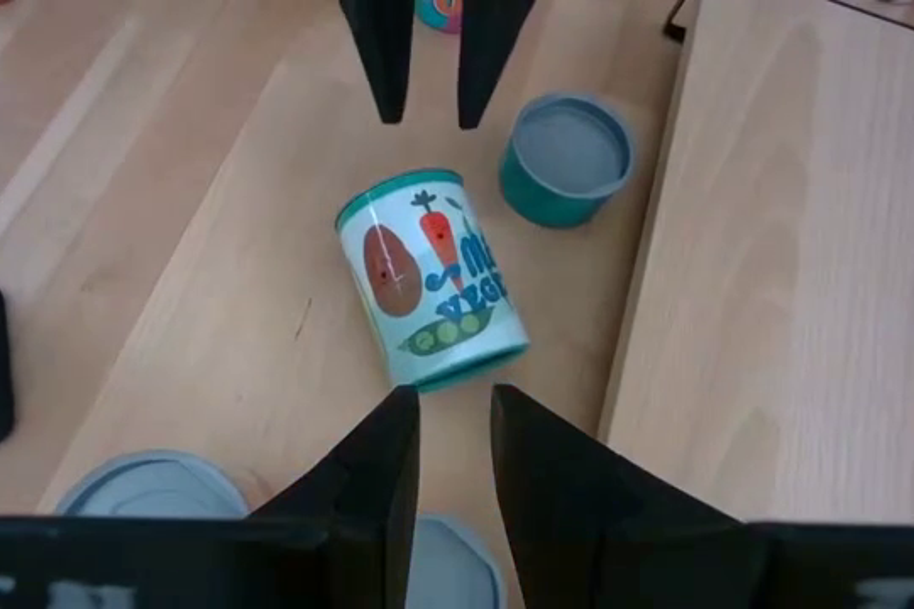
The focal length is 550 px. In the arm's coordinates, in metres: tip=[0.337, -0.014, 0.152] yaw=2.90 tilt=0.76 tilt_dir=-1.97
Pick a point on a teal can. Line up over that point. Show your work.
Teal can: pixel (567, 161)
Going straight down, the gripper lands at: (377, 481)
Offset right in the image: about 0.094 m
Offset up in the image: about 0.155 m
Image right, in the arm's axes = (cos(yaw), sin(yaw)) = (cos(2.90), sin(2.90)) = (-0.971, 0.239)
Image up, in the arm's axes = (-sin(yaw), cos(yaw)) = (-0.239, -0.971)
Move = offset right * image right + offset up * image up = 0.094 * (-0.971, 0.239) + 0.155 * (-0.239, -0.971) = (-0.128, -0.128) m
Target = tip + move = (0.337, -0.014) + (-0.128, -0.128) = (0.209, -0.142) m
Length of the move = sqrt((-0.128)^2 + (-0.128)^2) = 0.181 m
Lined up before moving (within 0.02 m)? 0.181 >= 0.02, so no
